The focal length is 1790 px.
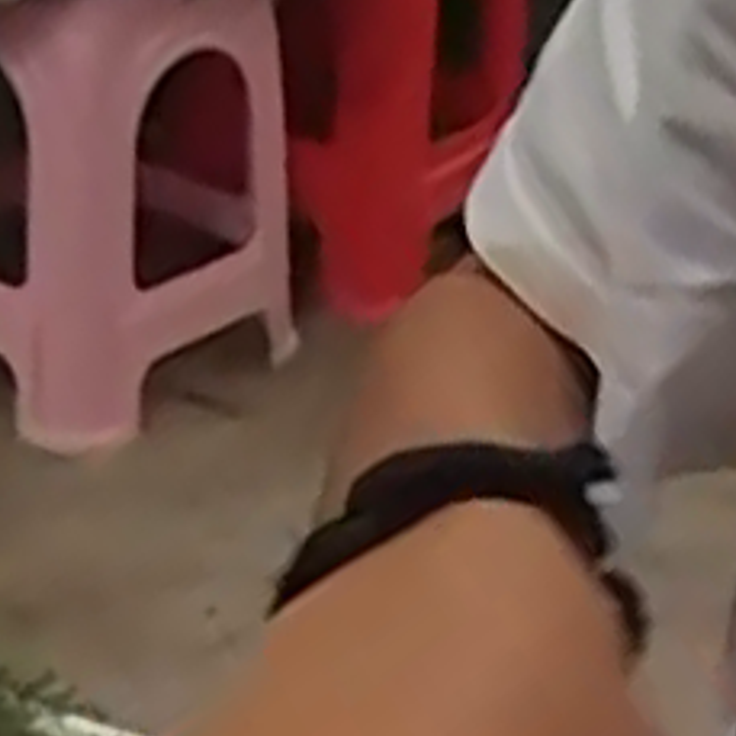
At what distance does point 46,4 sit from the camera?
170.1 cm

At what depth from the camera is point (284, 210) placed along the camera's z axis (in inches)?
80.29

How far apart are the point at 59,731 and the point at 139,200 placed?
3.317 feet

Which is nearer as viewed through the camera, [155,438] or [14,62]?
[14,62]

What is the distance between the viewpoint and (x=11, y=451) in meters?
1.83

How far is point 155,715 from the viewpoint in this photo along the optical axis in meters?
1.56

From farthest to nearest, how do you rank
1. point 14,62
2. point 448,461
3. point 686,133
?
point 14,62 > point 686,133 > point 448,461

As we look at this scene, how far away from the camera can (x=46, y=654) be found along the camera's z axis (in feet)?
5.24

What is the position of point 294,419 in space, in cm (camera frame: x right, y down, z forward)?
(-8.4, 5.8, 202.5)

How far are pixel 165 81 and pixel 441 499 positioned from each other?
1.62 meters

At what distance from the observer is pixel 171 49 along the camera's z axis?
1819mm

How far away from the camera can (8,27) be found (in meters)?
1.69

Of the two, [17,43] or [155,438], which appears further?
[155,438]

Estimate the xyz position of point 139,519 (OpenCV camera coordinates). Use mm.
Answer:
(-240, 159, 1868)

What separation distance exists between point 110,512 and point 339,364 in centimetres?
36.0

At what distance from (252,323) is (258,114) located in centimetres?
23.1

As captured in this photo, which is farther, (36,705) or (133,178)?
(133,178)

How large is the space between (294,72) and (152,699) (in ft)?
2.46

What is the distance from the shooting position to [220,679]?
1644 millimetres

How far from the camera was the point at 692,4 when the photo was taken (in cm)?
30.7

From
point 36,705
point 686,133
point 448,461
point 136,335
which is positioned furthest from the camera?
point 136,335

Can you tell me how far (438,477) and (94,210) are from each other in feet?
5.17

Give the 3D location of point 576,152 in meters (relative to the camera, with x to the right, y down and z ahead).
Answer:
(0.045, -0.047, 0.401)
